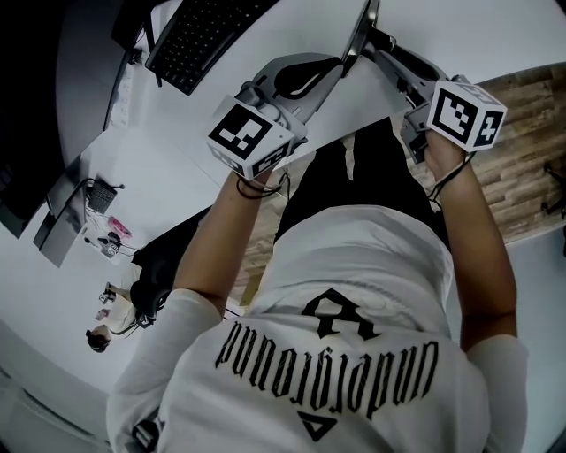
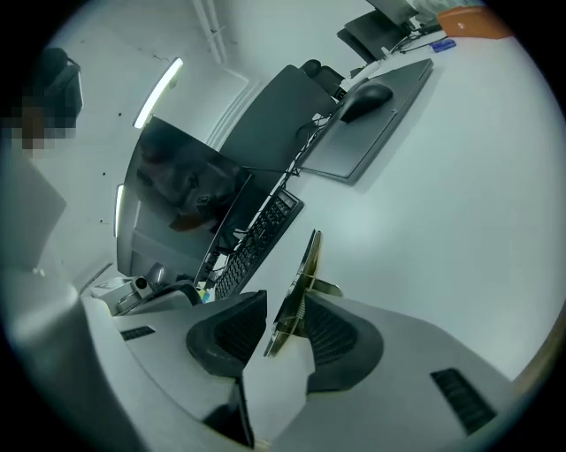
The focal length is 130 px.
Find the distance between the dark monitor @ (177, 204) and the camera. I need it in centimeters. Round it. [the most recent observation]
32 cm
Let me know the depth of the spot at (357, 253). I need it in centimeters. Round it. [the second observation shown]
12 cm
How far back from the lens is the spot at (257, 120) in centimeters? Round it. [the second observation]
37 cm
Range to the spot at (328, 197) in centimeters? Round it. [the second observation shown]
20 cm
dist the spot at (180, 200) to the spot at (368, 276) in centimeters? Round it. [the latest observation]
45 cm
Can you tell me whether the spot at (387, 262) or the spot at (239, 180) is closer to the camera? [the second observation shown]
the spot at (387, 262)
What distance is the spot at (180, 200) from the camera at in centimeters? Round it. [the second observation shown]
32 cm
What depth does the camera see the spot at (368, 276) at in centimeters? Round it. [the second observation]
10 cm
